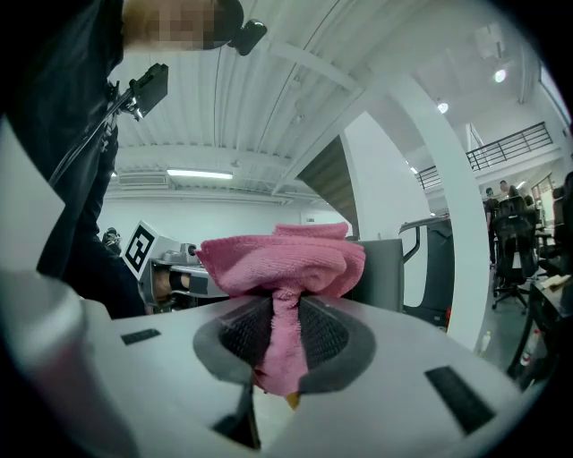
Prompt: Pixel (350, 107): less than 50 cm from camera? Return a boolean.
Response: False

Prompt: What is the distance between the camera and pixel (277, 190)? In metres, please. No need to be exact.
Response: 3.29 m

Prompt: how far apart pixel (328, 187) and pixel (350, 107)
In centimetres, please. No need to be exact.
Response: 173 cm

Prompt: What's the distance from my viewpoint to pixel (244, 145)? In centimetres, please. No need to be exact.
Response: 208 cm

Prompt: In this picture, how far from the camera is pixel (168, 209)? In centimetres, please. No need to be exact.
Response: 290 cm

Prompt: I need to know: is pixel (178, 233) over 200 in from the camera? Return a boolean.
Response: False

